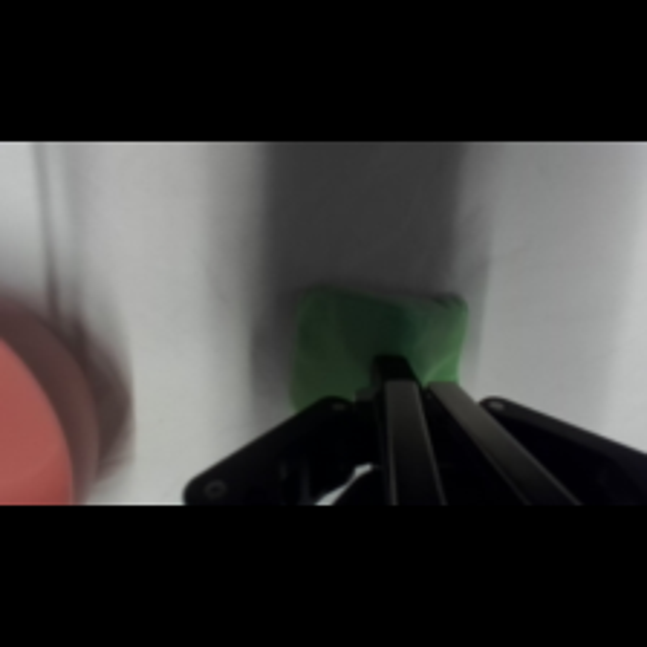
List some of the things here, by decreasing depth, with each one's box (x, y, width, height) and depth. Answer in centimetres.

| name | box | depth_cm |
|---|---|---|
| red bowl | [0, 341, 75, 164] | 19.1 |
| red bowl | [0, 300, 98, 205] | 16.8 |

